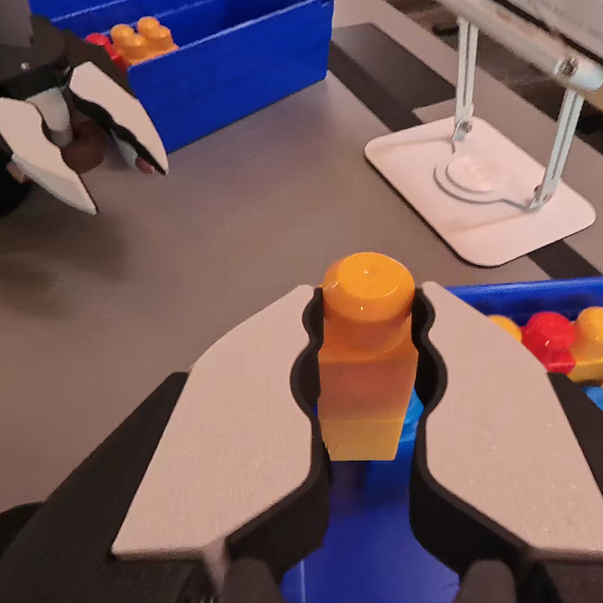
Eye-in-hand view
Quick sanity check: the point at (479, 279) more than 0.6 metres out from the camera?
No.
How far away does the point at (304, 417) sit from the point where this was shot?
0.08 metres.
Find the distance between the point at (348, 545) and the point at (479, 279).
0.25 metres.
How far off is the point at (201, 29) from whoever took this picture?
0.70 metres.
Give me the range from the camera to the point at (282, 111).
0.60 metres.
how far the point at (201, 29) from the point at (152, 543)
0.77 metres.
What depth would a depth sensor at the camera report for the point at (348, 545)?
0.27 metres.
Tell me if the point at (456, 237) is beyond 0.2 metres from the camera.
Yes.
